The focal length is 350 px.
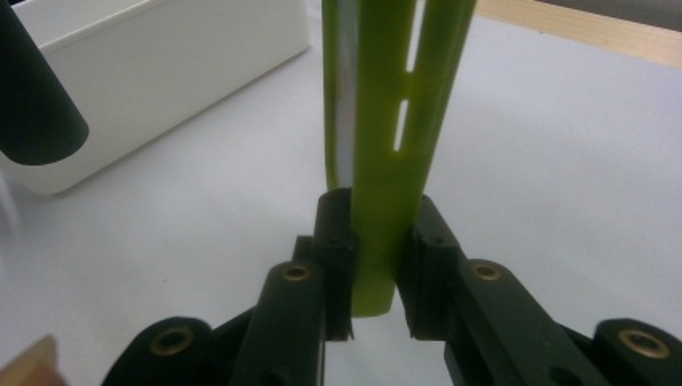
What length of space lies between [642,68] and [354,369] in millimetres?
305

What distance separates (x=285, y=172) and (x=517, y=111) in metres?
0.175

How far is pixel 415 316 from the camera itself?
3.07 inches

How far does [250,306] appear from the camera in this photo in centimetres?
19.1

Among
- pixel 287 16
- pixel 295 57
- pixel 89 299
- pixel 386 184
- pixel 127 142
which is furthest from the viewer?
pixel 295 57

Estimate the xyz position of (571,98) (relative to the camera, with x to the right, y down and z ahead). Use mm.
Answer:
(171, -69, 256)

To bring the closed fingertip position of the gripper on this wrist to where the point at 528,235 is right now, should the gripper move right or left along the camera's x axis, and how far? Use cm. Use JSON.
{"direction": "right", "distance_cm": 9.6}

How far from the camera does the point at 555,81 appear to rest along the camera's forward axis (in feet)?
0.886

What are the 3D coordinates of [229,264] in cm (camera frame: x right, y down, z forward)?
(-6.6, 4.3, 20.9)

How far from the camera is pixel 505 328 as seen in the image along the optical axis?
55 mm

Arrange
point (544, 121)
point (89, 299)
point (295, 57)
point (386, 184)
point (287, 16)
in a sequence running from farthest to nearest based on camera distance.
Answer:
point (295, 57) → point (287, 16) → point (544, 121) → point (89, 299) → point (386, 184)

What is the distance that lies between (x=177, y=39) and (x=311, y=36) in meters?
0.146

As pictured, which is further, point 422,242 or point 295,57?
point 295,57

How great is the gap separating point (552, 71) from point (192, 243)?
299mm

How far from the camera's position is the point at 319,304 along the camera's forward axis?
62 millimetres

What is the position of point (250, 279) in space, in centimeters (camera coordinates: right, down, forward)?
(-5.2, 5.0, 20.1)

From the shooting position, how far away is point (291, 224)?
22.1 cm

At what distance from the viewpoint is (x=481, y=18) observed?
34.1cm

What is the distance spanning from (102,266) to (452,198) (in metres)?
0.225

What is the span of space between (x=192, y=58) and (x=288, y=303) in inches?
10.28

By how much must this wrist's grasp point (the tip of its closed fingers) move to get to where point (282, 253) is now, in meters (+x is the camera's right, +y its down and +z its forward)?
(-0.043, 0.029, 0.096)

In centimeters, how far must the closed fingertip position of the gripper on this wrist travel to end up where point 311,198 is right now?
12.2

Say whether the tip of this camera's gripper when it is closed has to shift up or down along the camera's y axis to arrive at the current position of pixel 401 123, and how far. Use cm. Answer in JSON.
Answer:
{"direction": "up", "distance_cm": 1.9}

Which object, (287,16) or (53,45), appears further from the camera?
(287,16)

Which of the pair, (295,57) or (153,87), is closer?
(153,87)

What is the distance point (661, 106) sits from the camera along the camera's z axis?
24.0 cm

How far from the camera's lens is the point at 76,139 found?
0.360 feet
